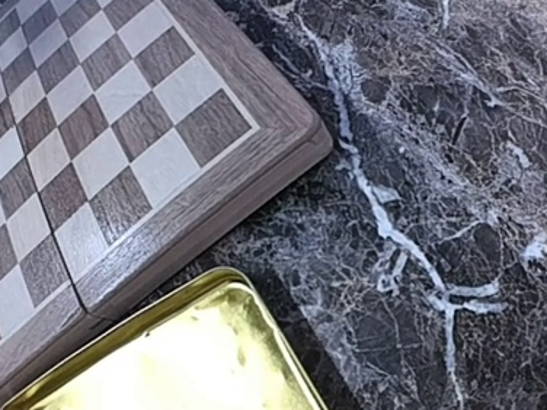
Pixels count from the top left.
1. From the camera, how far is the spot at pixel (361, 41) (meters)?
0.266 m
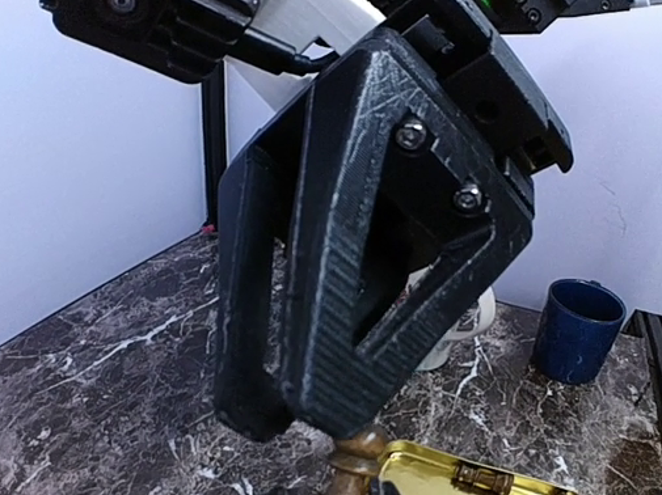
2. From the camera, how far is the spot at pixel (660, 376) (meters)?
0.412 m
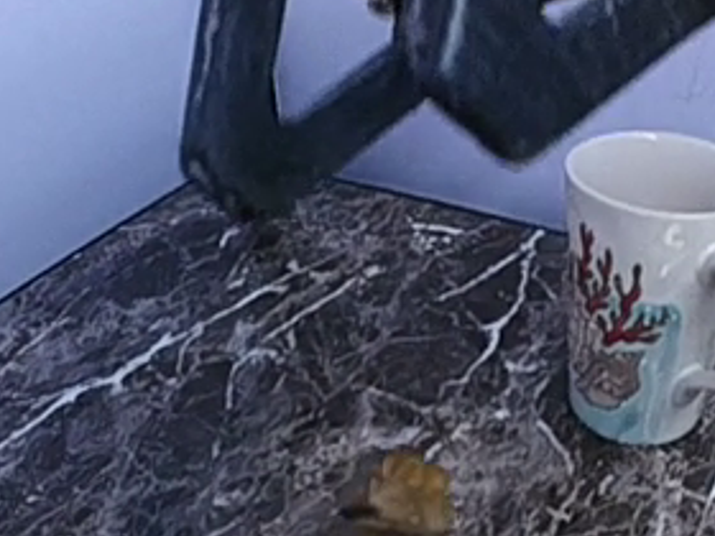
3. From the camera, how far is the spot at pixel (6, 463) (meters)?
0.450 m
